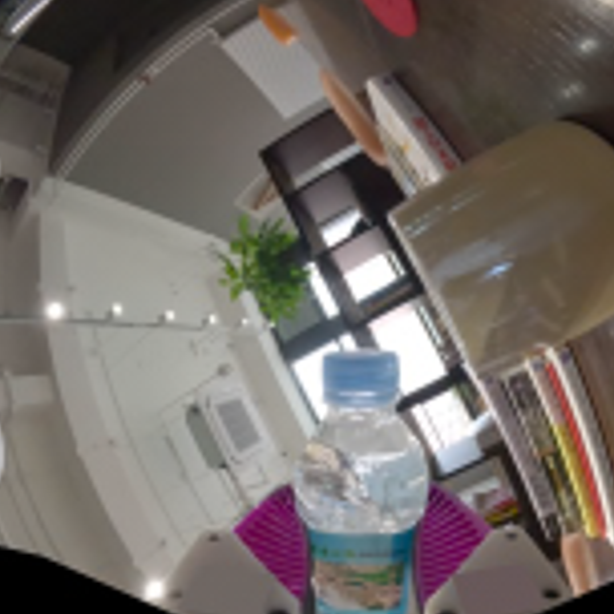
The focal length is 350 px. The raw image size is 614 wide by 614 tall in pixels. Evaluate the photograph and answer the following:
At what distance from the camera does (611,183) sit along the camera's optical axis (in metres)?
0.079

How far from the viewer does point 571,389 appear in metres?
0.228

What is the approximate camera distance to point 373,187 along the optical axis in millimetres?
1545

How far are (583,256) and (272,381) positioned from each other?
6172 millimetres

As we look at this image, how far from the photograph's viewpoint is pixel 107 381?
3.524 m

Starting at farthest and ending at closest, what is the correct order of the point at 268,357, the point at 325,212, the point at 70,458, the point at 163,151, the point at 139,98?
the point at 268,357
the point at 163,151
the point at 139,98
the point at 70,458
the point at 325,212

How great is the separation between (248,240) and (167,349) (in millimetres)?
3475

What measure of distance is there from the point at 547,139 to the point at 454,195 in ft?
0.149

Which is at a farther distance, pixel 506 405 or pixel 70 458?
pixel 70 458

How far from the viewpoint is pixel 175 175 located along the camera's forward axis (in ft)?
12.742

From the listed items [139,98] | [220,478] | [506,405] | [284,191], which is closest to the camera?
[506,405]

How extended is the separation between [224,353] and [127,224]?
9.145 feet

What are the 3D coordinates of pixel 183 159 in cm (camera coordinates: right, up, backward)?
(-147.5, 172.2, -368.7)

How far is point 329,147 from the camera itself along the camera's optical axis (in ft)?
6.437

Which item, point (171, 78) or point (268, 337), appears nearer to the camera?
point (171, 78)

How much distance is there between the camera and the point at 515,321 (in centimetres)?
10.4

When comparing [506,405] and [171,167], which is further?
[171,167]

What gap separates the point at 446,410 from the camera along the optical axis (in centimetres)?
522.8

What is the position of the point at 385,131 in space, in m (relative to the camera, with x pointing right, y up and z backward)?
(0.084, 0.207, -0.369)

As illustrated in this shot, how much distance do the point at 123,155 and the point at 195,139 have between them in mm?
843

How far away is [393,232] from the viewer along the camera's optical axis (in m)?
1.483

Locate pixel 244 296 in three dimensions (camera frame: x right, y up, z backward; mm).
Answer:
(-1151, 198, -6407)

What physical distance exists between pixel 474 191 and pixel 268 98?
3941mm
